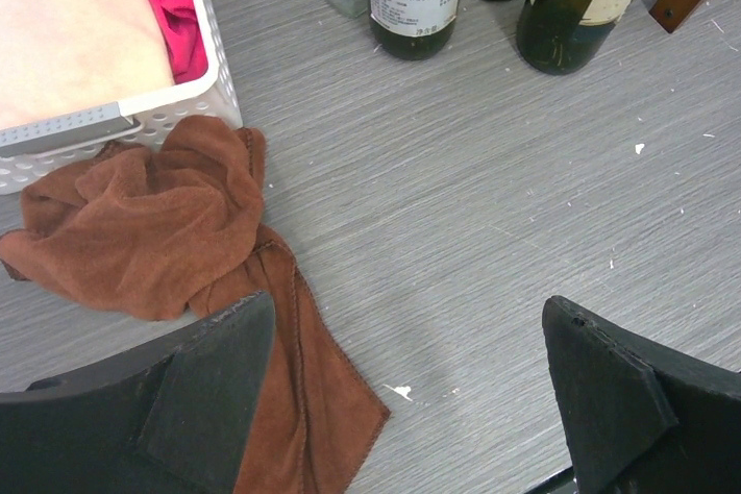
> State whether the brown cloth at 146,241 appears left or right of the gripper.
It's left for the brown cloth at 146,241.
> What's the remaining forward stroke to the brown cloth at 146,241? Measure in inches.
4.1 in or so.
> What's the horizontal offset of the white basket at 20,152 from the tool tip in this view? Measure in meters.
About 0.251 m to the left.
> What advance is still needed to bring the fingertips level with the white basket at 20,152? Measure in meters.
Looks like 0.148 m.
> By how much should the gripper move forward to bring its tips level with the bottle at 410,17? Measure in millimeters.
The bottle at 410,17: 260 mm.
